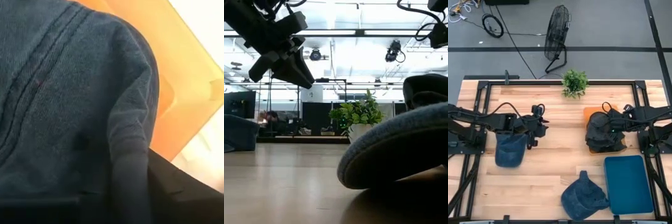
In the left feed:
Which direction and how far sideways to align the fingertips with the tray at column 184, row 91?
Approximately 7.4 cm right.

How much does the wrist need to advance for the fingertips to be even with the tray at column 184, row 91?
11.9 cm or so.

